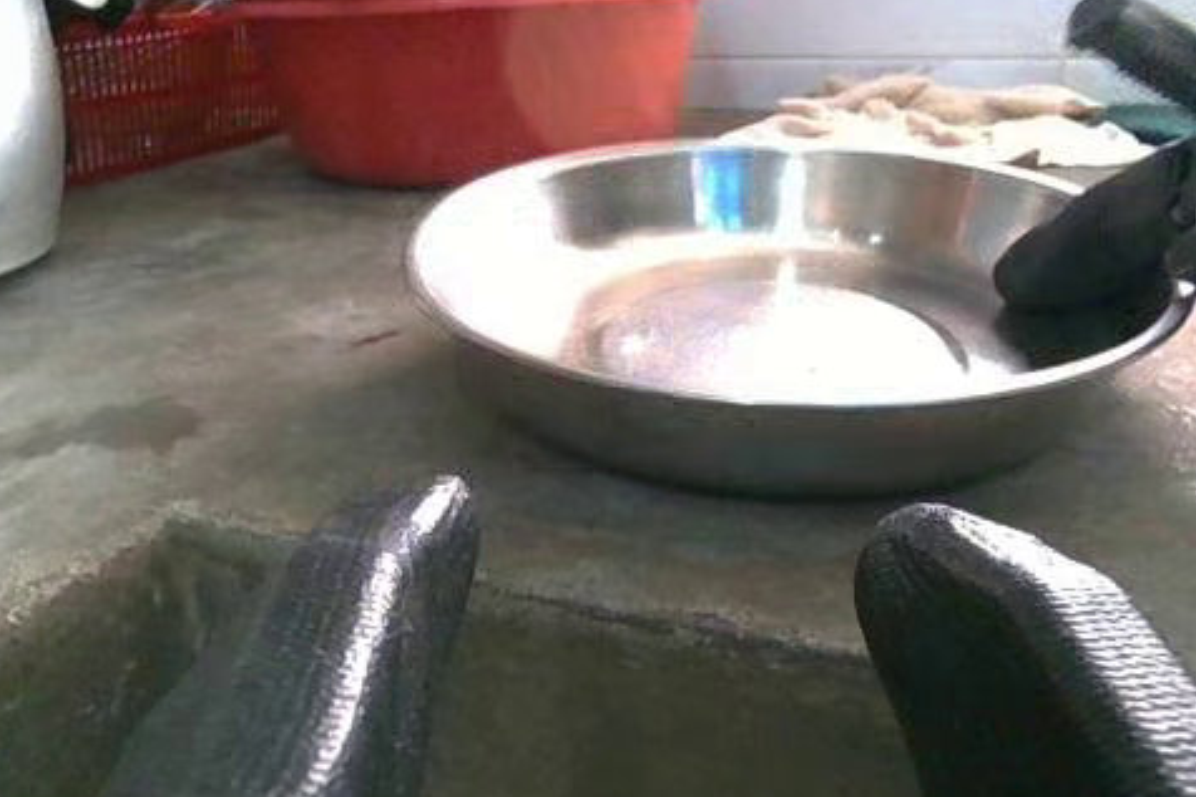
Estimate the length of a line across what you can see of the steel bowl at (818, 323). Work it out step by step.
Physical size ≈ 15.8 cm
Edge pixels: (423, 301), (1160, 342)
Size in pixels = √((1160 - 423)² + (342 - 301)²) = 738 px
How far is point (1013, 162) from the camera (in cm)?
50.2
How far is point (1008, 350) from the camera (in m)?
0.27
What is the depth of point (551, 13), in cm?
45.2
